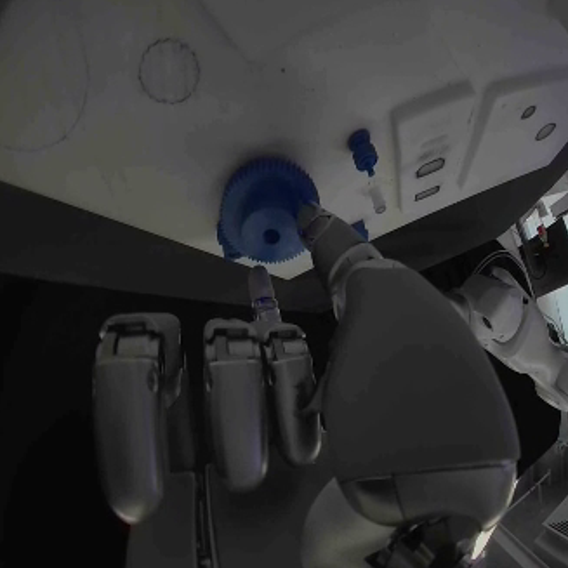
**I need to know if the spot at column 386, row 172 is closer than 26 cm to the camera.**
Yes.

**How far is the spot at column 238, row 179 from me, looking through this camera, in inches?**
4.7 in.

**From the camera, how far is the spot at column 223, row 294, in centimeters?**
30.1 cm.

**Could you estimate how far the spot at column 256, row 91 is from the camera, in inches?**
3.4 in.

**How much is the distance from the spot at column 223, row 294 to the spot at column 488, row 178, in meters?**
0.330 m.

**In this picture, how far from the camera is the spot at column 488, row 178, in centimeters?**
17.2 cm.

